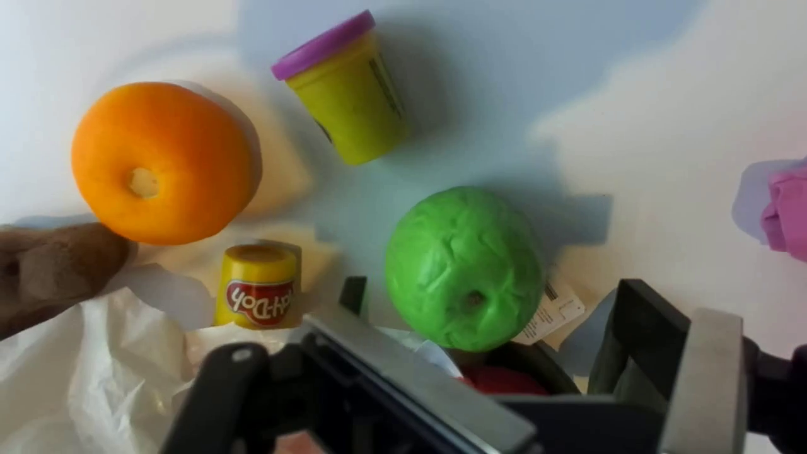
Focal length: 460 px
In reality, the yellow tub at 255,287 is 38 mm wide.
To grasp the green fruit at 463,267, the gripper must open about 76 mm.
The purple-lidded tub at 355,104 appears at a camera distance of 199 mm.
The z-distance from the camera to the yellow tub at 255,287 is 237 mm.
